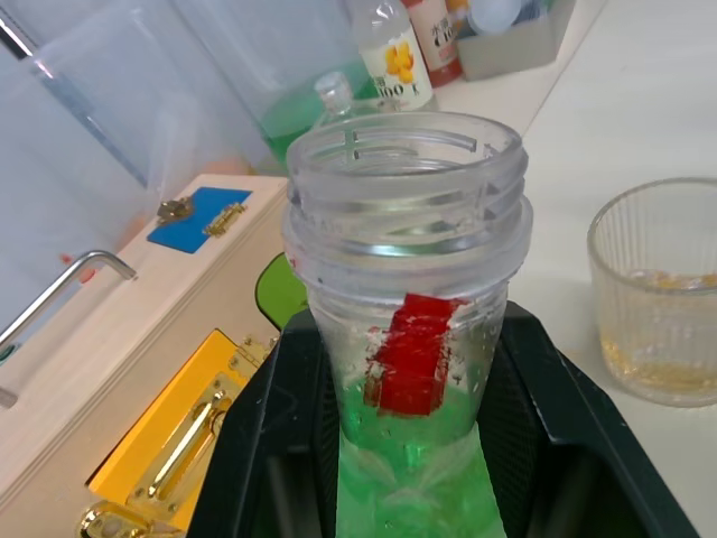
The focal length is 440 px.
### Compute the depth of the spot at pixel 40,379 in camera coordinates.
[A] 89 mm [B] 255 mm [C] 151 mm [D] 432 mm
[B] 255 mm

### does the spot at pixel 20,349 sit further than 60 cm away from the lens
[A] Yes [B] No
[B] No

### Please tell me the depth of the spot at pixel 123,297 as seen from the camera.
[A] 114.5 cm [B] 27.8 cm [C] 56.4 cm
[B] 27.8 cm

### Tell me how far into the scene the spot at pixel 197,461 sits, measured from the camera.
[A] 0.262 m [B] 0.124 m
[A] 0.262 m

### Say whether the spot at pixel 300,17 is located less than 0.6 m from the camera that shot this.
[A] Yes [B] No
[A] Yes

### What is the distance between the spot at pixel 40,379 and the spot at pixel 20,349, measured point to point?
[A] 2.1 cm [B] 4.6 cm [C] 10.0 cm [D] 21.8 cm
[B] 4.6 cm

